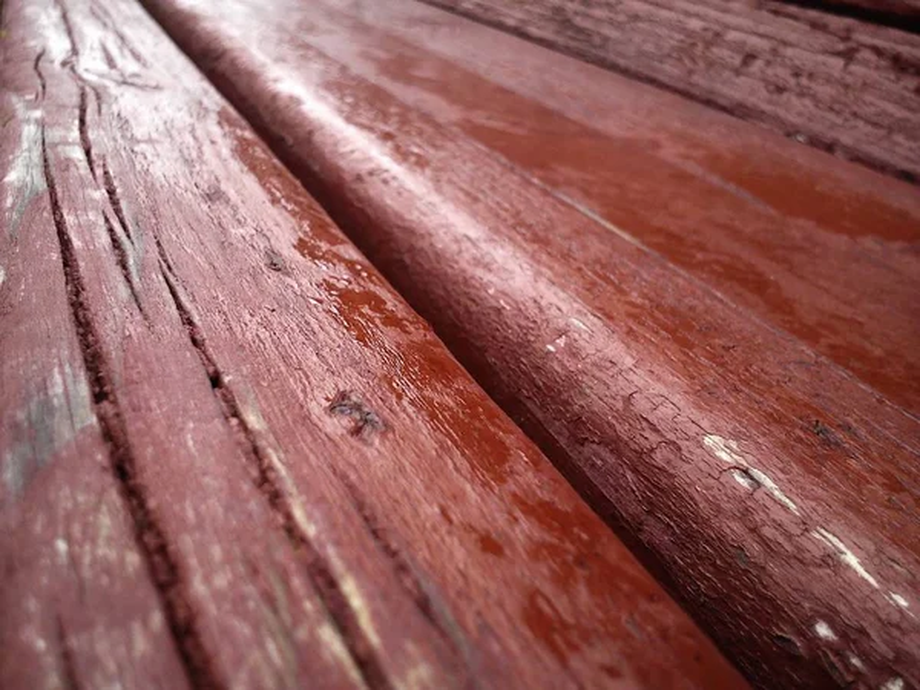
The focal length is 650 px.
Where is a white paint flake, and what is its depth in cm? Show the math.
Position in the image: (749, 473)
Edge pixels: (704, 436), (798, 512)
Apparent size = √((798 − 704)² + (512 − 436)²) = 121 px
Real size ≈ 1.9 cm
Distance from the camera = focal length × real size / apparent size = 650 × 1.9 / 121 = 10.2 cm
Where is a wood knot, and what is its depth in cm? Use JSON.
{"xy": [356, 414], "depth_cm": 9.7}
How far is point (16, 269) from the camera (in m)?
0.109
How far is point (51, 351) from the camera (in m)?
0.095
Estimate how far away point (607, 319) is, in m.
0.129
